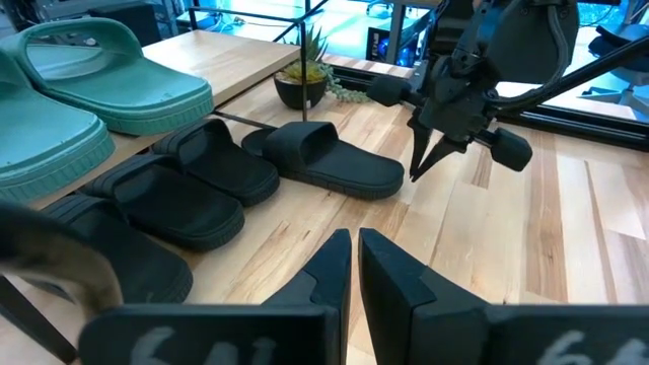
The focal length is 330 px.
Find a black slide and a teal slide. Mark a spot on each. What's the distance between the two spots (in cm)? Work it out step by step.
Black slide: pixel (314, 158), depth ≈ 47.0 cm
Teal slide: pixel (145, 97), depth ≈ 27.0 cm
Gap across the image ≈ 13.8 cm
Depth gap = 47.0 − 27.0 = 20.0 cm
Total distance = √(gap across the image² + depth gap²) = √(13.8² + 20.0²) = 24.3 cm
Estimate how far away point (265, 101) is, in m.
0.663
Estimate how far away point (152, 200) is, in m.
0.388
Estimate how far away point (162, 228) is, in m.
0.357
